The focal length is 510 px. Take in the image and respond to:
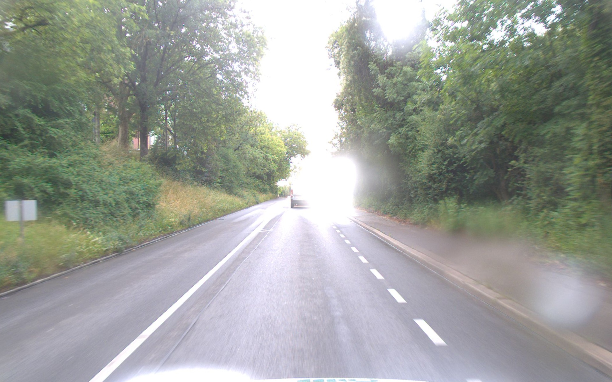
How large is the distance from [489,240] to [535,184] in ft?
5.42

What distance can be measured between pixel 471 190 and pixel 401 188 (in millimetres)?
9140

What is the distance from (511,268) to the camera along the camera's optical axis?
9.17 metres

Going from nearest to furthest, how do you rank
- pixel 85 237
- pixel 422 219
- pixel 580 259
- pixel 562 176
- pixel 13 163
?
pixel 580 259, pixel 562 176, pixel 85 237, pixel 13 163, pixel 422 219

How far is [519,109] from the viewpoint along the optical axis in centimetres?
1343

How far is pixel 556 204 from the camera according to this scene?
39.2 feet

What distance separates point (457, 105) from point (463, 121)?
4.93 ft

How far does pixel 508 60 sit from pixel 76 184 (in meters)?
11.7

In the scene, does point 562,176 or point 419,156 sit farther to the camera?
point 419,156

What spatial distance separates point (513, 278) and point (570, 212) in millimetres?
2630

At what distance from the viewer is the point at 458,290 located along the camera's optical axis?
27.0 ft

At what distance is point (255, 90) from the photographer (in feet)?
124

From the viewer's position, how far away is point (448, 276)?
920 cm

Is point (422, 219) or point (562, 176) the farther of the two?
point (422, 219)

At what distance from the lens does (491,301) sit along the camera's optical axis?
7168mm

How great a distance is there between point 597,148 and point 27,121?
15118 millimetres

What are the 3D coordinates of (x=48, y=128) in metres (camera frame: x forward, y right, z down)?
(15.28, -7.79, -1.69)

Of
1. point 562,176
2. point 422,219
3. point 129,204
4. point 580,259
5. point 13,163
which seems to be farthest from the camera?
point 422,219

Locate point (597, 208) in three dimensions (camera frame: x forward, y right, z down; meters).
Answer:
(9.15, 5.10, 0.36)

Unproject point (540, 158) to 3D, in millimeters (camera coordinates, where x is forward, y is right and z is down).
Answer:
(11891, 5303, -648)

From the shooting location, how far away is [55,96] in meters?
16.9

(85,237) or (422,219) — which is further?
(422,219)

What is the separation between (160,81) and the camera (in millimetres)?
28021
